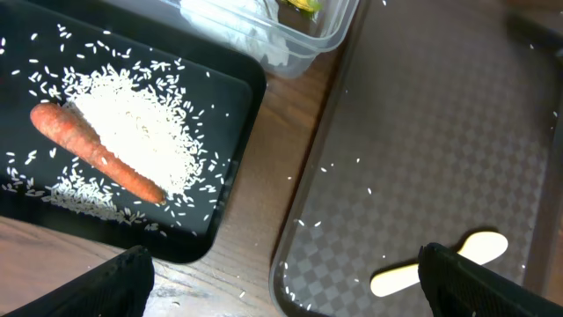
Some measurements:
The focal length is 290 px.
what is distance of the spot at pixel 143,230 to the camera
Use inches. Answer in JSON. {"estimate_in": 10.3}
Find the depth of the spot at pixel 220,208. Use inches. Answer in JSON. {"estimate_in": 10.7}
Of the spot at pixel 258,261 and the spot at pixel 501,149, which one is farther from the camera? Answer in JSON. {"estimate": "spot at pixel 501,149"}
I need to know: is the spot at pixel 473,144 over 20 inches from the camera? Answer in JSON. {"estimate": false}
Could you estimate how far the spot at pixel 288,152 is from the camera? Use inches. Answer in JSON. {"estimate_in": 11.6}
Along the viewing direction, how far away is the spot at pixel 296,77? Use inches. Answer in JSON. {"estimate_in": 11.7}
